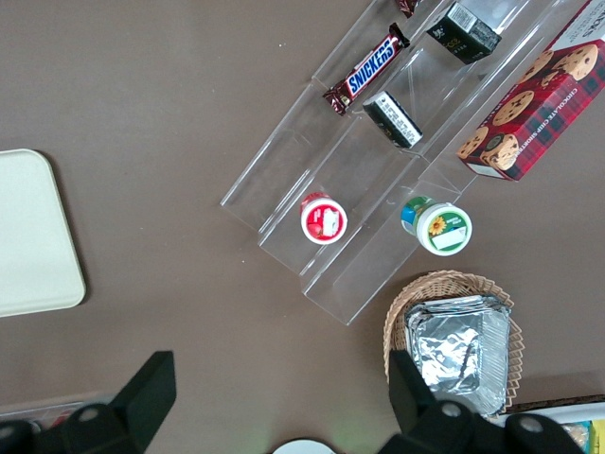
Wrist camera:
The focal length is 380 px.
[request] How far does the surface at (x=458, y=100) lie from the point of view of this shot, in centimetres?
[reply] 55.5 centimetres
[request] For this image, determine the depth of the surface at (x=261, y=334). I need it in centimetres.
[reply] 65.1 centimetres
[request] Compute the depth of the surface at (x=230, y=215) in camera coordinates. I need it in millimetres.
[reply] 601 millimetres
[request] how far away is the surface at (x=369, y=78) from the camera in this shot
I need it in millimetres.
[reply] 481 millimetres
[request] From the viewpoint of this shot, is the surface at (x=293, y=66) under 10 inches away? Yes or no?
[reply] no
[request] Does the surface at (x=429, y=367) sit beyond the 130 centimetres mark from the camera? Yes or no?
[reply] no
